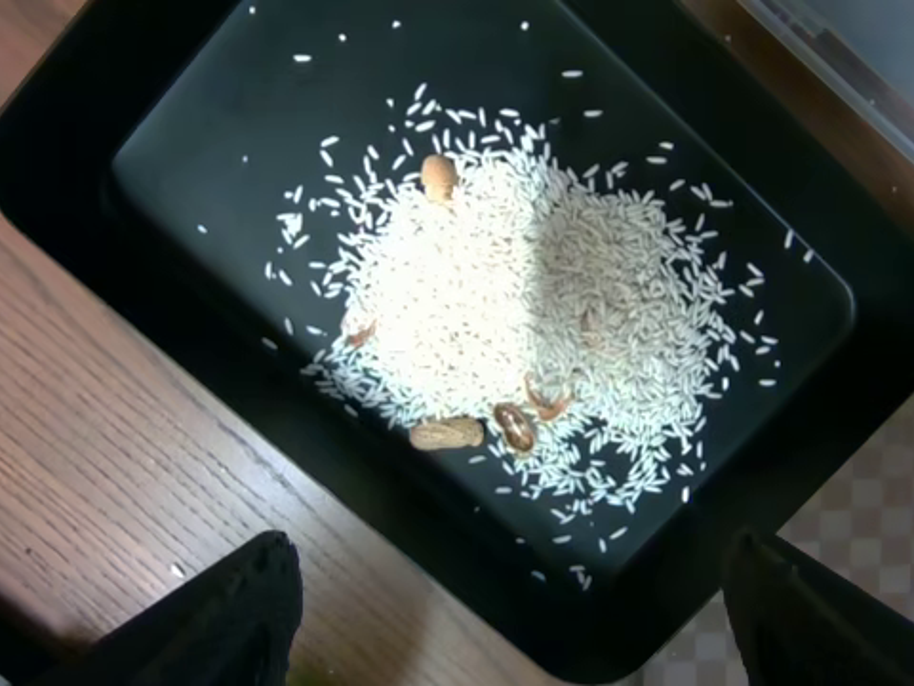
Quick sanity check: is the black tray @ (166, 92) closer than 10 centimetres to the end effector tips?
no

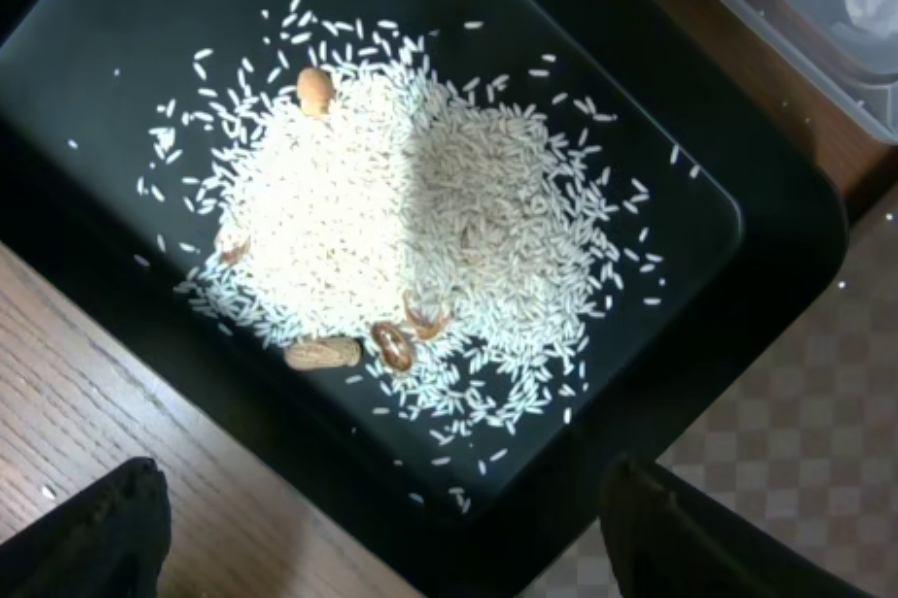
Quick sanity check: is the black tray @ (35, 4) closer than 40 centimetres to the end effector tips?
yes

